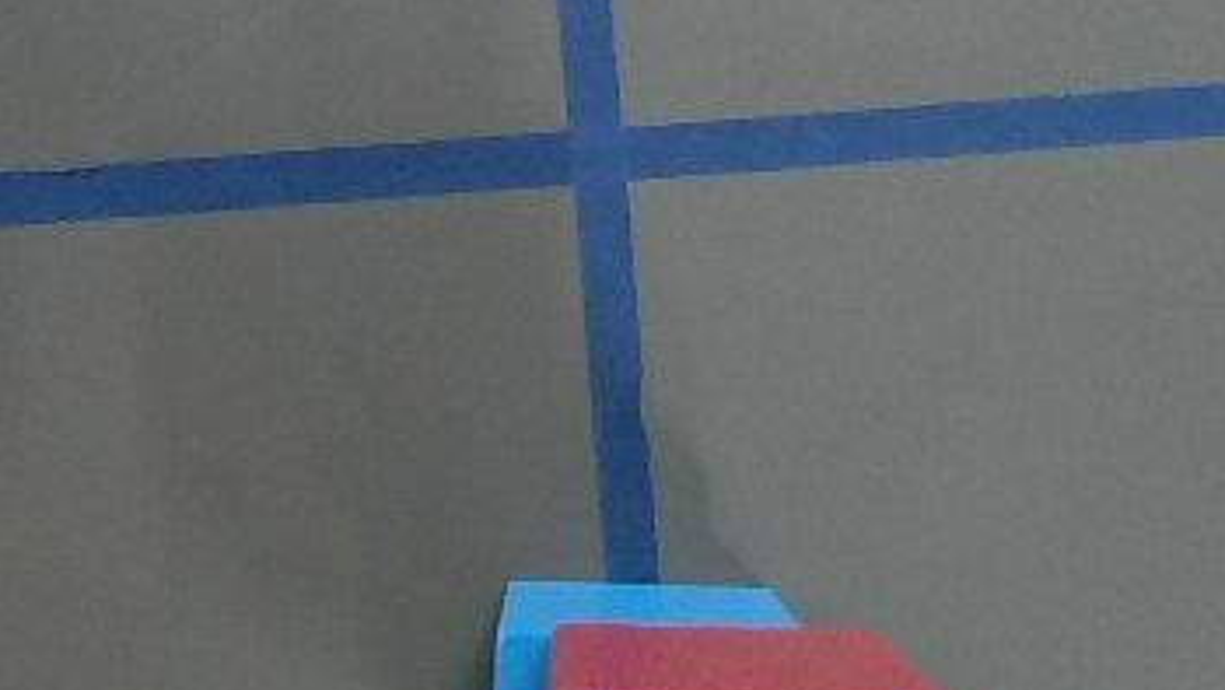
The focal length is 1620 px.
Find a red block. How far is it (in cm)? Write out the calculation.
Pixel: (624, 677)
Opposite edges: (550, 678), (932, 685)
Size in the image = √((932 − 550)² + (685 − 678)²) = 382 px
Physical size ≈ 5.1 cm
Distance from the camera = focal length × physical size ÷ size in the image = 1620 × 5.1 ÷ 382 = 21.6 cm
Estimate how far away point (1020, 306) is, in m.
0.305
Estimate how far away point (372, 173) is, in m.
0.299
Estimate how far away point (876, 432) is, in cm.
30.3
